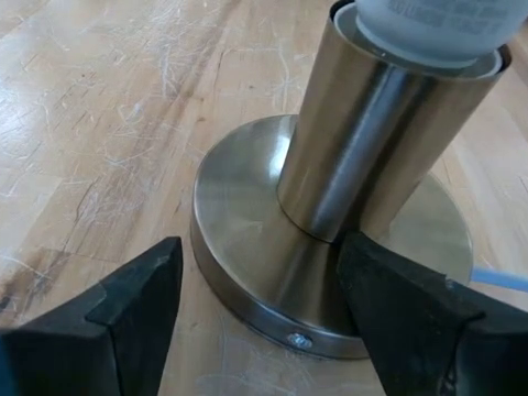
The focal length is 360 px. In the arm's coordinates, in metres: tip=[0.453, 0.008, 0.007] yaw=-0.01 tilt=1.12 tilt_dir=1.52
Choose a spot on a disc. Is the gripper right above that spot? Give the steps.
Disc: pixel (267, 264)
Going straight down, the gripper lands at: (261, 260)
Gap right in the image ≈ 0.002 m
Gap up in the image ≈ -0.002 m
Image right, in the arm's axes = (cos(yaw), sin(yaw)) = (cos(-0.01), sin(-0.01)) = (1.000, -0.010)
Image up, in the arm's axes = (-sin(yaw), cos(yaw)) = (0.010, 1.000)
Move = gap right × image right + gap up × image up = 0.002 × (1.000, -0.010) + (-0.002) × (0.010, 1.000) = (0.002, -0.002) m
Target = tip + move = (0.453, 0.008) + (0.002, -0.002) = (0.455, 0.006) m
Distance to move = √(0.002² + (-0.002)²) = 0.003 m
Lined up (within 0.02 m)? 0.003 < 0.02, so yes
